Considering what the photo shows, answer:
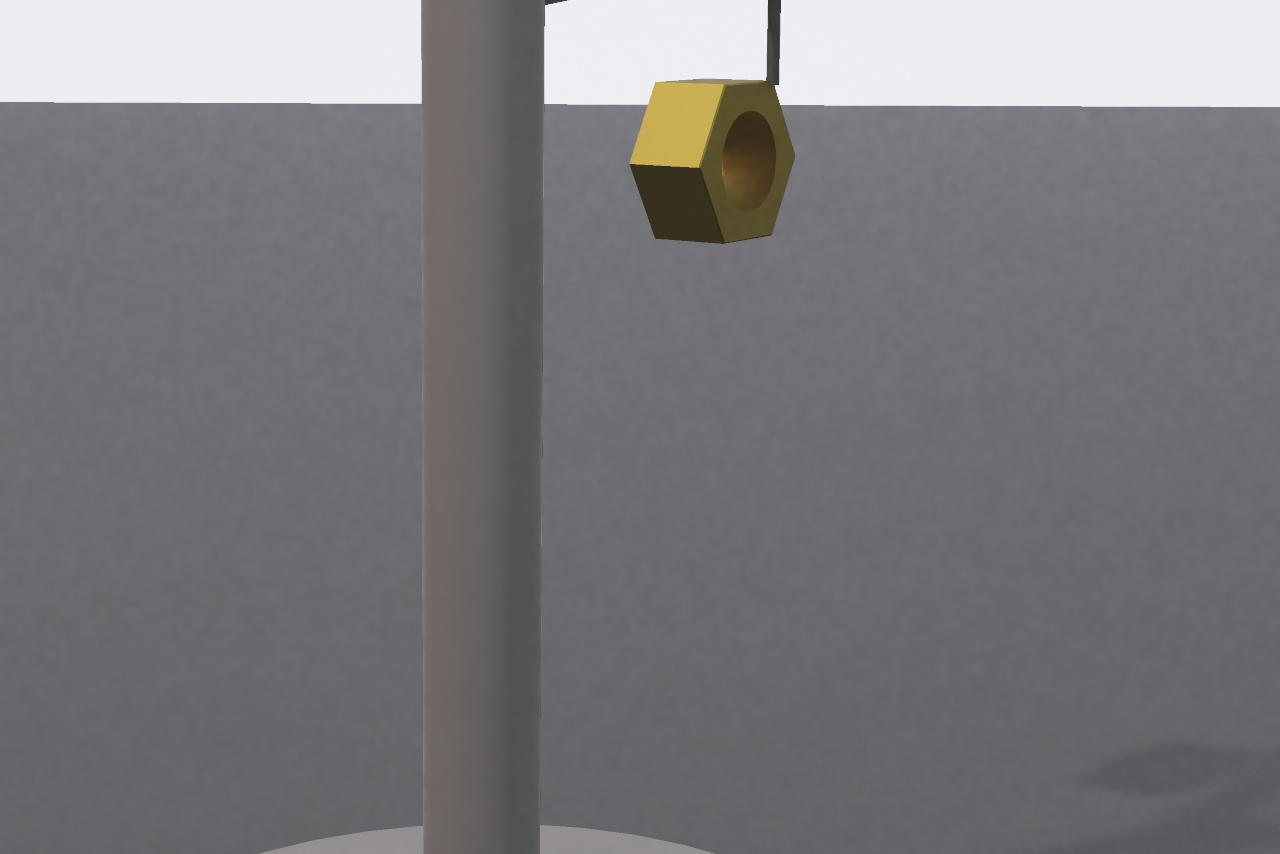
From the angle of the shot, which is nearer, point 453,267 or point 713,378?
point 453,267

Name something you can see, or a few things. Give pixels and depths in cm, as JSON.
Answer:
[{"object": "nut", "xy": [693, 160], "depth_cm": 48.9}]

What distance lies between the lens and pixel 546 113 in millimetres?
4275

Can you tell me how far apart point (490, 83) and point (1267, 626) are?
419 mm

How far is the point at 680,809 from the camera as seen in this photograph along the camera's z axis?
0.58 meters

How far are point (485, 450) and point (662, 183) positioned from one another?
0.295ft

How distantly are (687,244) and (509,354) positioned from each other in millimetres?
1528

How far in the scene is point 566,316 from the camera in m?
1.49

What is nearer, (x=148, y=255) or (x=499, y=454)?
(x=499, y=454)

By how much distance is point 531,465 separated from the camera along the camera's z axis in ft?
1.43

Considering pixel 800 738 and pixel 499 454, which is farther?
pixel 800 738

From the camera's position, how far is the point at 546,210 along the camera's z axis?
7.403 feet

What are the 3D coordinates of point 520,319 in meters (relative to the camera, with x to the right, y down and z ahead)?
(-0.021, -0.019, 0.430)

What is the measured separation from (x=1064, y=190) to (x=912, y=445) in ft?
5.19

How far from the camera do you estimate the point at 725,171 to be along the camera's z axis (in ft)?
1.70

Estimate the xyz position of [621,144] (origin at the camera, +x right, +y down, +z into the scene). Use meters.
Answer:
(-0.025, -0.384, 3.347)

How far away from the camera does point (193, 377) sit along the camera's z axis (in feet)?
4.04

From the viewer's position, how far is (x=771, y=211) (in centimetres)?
51.2
